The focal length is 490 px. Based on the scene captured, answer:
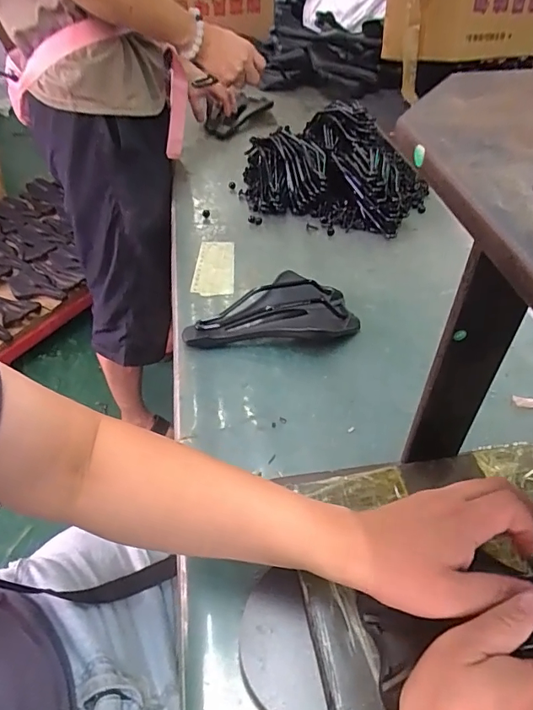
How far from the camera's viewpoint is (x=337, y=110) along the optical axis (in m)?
0.996

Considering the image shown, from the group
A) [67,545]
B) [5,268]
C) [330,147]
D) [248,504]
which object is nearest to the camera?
[248,504]

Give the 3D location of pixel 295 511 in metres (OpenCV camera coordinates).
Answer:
(0.022, 0.119, 0.364)

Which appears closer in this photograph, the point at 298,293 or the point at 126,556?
the point at 126,556

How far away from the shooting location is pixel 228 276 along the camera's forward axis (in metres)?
0.754

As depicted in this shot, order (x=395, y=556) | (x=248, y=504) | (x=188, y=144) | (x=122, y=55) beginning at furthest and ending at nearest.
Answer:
(x=188, y=144) > (x=122, y=55) > (x=248, y=504) > (x=395, y=556)

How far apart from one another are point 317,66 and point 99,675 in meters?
1.411

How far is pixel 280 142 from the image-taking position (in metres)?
0.925

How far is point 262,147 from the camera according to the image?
3.177 ft

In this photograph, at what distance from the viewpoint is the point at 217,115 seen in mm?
1181

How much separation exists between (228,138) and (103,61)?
41.0 centimetres

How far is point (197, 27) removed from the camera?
0.770m

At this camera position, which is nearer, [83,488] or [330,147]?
[83,488]

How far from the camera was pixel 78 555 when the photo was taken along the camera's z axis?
0.549 metres

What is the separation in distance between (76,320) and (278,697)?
5.318ft

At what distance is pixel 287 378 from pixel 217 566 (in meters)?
0.244

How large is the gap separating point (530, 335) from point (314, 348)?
0.961ft

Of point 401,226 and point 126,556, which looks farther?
point 401,226

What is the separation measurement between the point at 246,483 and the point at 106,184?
0.690m

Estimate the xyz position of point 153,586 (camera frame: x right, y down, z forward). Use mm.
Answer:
(-126, 259, 533)

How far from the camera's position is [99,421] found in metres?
0.375

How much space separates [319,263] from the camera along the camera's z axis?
782 millimetres

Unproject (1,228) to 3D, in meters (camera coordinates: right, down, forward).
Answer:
(-1.057, -0.504, 1.970)
